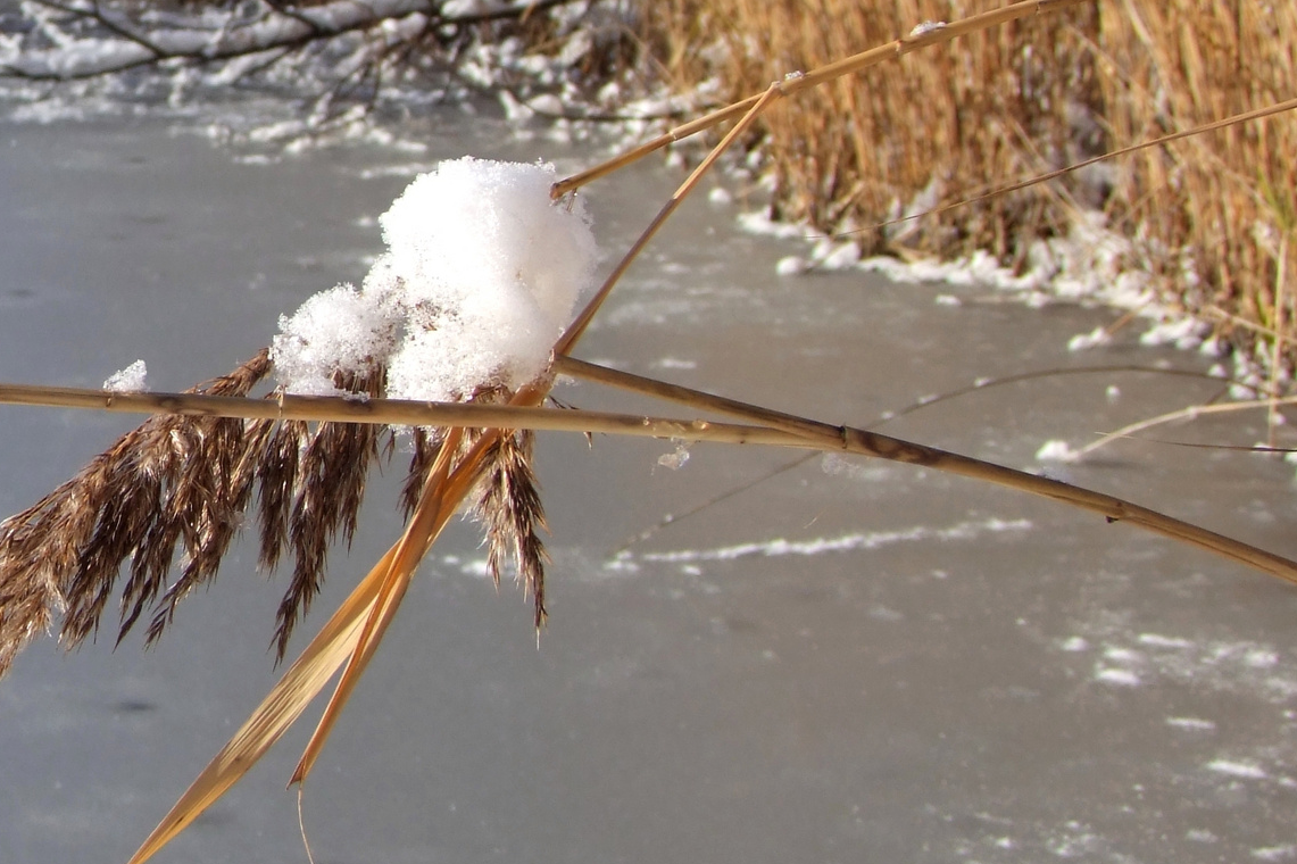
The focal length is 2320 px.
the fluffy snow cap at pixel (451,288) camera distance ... 83.1 centimetres
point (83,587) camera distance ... 81.4 centimetres
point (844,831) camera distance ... 111.5 centimetres
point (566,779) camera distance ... 115.7 centimetres
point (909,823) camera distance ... 112.1 centimetres
